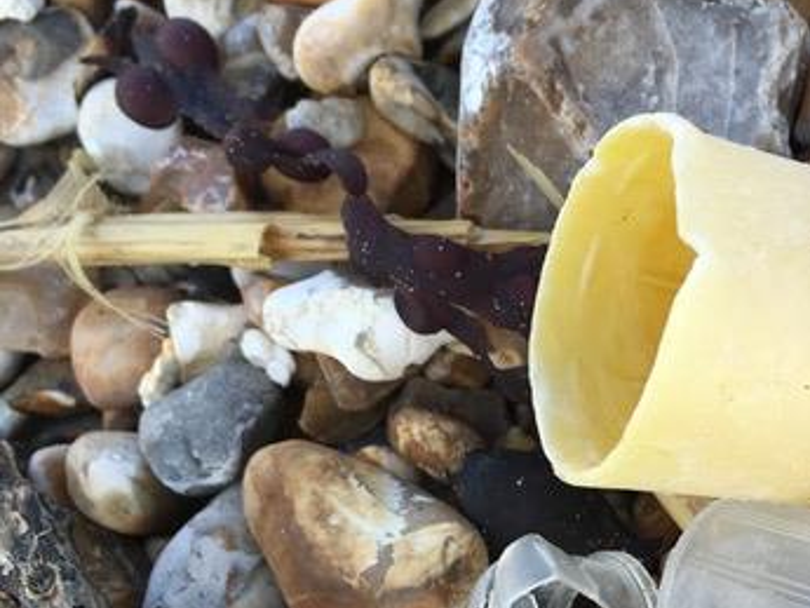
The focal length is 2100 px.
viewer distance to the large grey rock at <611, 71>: 27 cm
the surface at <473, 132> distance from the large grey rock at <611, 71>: 2 cm
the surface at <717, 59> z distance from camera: 27 cm
